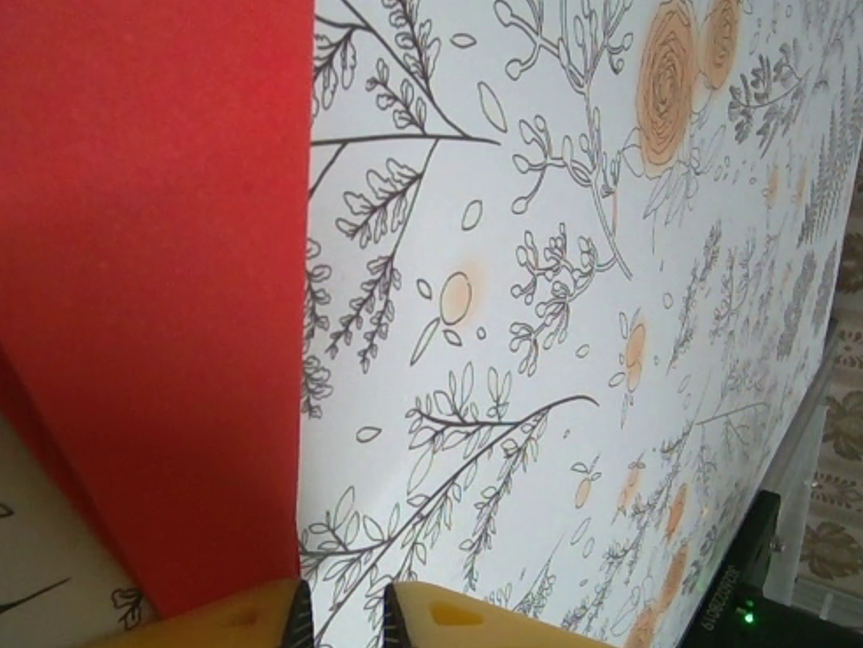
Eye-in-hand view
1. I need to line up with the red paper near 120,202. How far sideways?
left: 2.1 cm
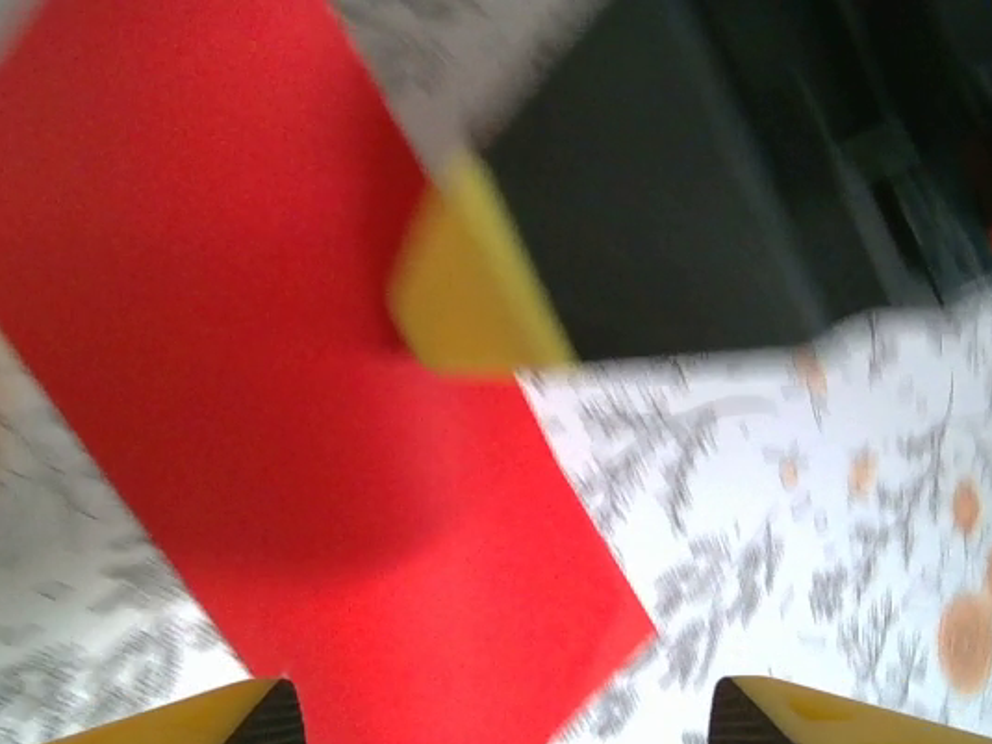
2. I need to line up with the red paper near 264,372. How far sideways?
left: 5.6 cm
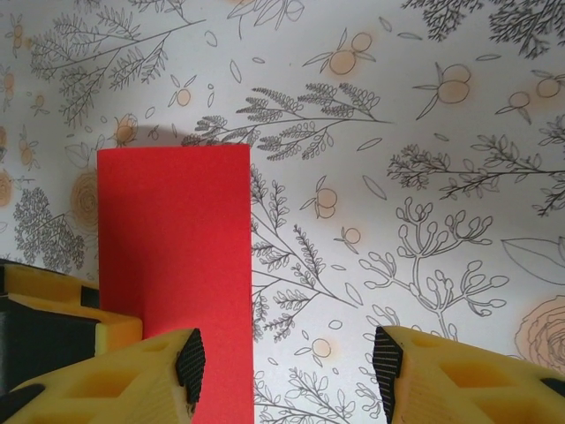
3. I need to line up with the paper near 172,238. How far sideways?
left: 5.9 cm
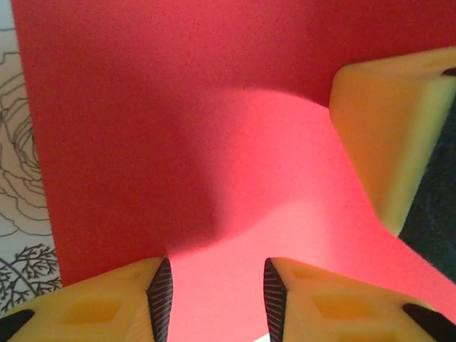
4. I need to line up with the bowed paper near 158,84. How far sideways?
left: 1.4 cm
